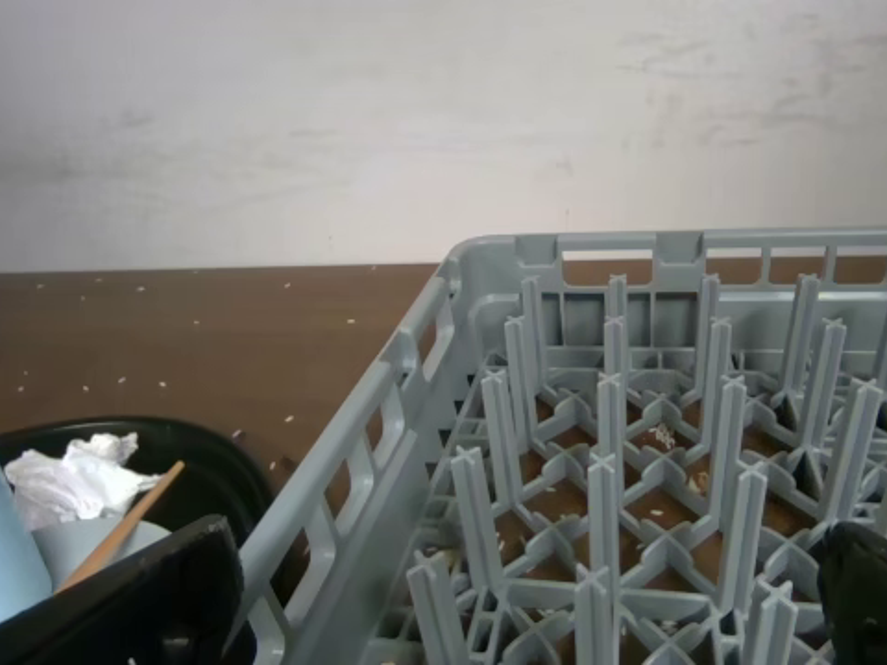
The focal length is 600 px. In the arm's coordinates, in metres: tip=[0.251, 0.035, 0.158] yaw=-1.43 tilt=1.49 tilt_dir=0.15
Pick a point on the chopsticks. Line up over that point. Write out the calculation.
Chopsticks: pixel (130, 518)
Going straight down, the gripper lands: below the image
Error right in the image ≈ -0.222 m
Error up in the image ≈ 0.157 m
Image right, in the arm's axes = (cos(yaw), sin(yaw)) = (cos(-1.43), sin(-1.43)) = (0.140, -0.990)
Image up, in the arm's axes = (-sin(yaw), cos(yaw)) = (0.990, 0.140)
Move = error right × image right + error up × image up = -0.222 × (0.140, -0.990) + 0.157 × (0.990, 0.140) = (0.124, 0.242) m
Target = tip + move = (0.251, 0.035) + (0.124, 0.242) = (0.375, 0.277) m
Length of the move = √(0.124² + 0.242²) = 0.272 m
Lined up already (within 0.02 m)? 0.272 ≥ 0.02, so no
